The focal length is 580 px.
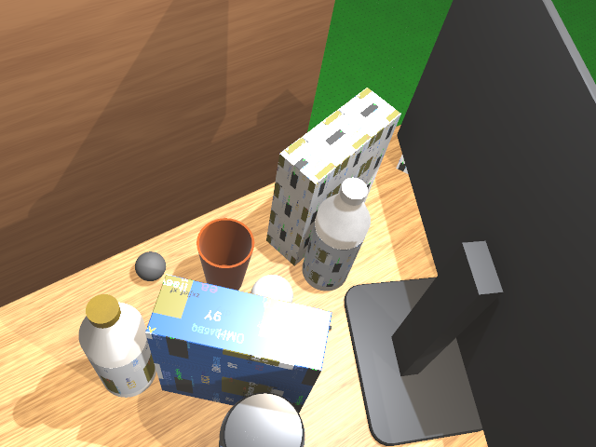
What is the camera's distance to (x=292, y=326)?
0.571 meters

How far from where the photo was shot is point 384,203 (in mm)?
913

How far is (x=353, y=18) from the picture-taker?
2265mm

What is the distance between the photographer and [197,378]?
653 mm

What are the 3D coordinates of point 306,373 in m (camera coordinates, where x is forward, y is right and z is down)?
(0.567, 0.009, 0.147)

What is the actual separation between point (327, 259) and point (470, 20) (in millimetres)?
332

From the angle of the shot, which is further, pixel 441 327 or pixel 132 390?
pixel 132 390

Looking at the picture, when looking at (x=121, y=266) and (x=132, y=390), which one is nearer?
(x=132, y=390)

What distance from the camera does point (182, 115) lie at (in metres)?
1.230

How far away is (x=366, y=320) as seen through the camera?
79.7 centimetres

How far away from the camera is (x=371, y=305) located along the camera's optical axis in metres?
0.810

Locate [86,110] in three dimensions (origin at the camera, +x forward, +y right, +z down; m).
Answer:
(1.071, -0.380, -0.204)

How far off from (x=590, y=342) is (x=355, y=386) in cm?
38.9

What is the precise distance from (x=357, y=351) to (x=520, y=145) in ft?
1.260

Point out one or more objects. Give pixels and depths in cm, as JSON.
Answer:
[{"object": "box", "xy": [327, 167], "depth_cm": 67.1}, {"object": "cup", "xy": [225, 250], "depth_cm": 79.3}, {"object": "monitor", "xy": [543, 266], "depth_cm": 47.3}, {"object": "bottle", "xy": [337, 237], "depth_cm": 69.5}]

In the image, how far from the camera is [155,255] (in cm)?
78.0

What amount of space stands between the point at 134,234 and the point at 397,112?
95.1 cm

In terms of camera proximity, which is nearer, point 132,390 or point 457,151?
point 457,151
